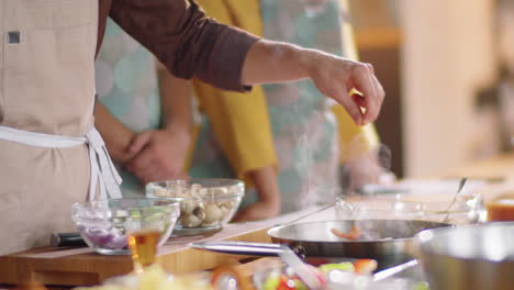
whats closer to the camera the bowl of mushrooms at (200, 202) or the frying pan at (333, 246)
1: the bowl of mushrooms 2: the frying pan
2
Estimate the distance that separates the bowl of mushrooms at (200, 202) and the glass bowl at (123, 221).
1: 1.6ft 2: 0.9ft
2
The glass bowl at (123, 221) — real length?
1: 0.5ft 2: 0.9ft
1
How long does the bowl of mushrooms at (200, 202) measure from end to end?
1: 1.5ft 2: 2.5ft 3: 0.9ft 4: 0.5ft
4
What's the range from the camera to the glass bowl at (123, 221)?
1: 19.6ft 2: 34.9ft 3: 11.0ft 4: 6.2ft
4
